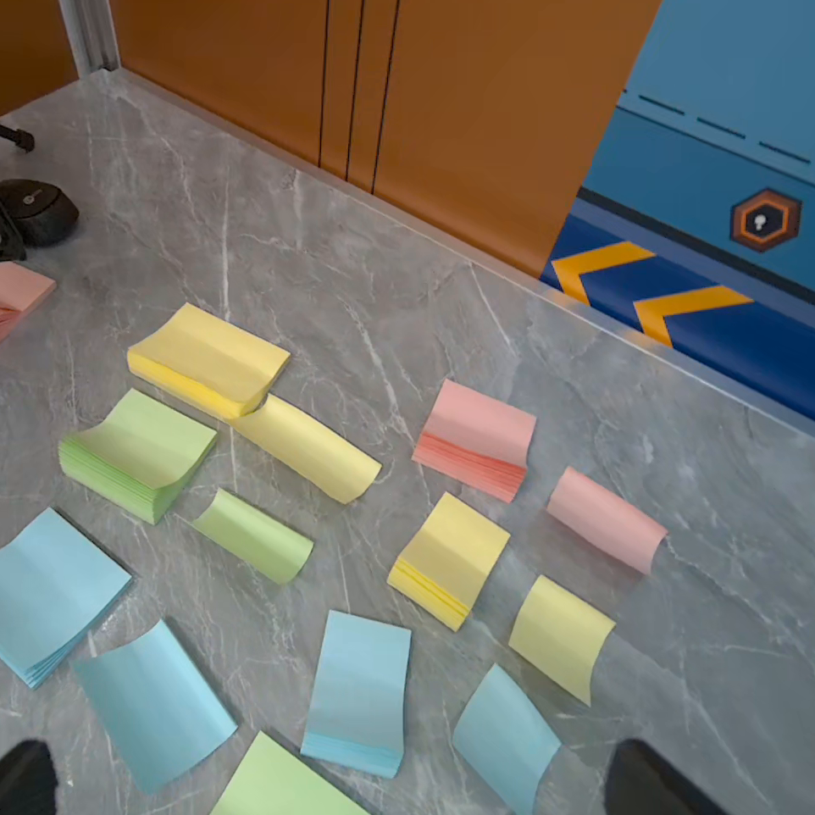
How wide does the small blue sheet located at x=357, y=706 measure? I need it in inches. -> About 2.0 inches.
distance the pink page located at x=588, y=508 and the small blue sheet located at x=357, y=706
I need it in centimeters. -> About 21.0 centimeters.
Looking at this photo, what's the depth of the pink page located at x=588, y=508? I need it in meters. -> About 0.402 meters.
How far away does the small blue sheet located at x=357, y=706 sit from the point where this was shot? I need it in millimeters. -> About 316 millimeters.
